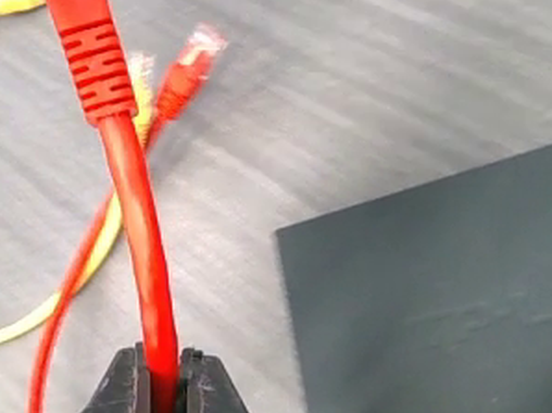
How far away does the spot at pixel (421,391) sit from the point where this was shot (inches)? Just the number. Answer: 9.1
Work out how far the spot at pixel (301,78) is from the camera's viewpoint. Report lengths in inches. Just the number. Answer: 12.3
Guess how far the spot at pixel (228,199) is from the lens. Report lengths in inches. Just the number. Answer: 12.2
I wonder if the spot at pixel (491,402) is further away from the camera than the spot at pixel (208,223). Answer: No.
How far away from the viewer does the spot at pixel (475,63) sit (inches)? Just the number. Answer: 11.3
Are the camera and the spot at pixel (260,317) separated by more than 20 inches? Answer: No.
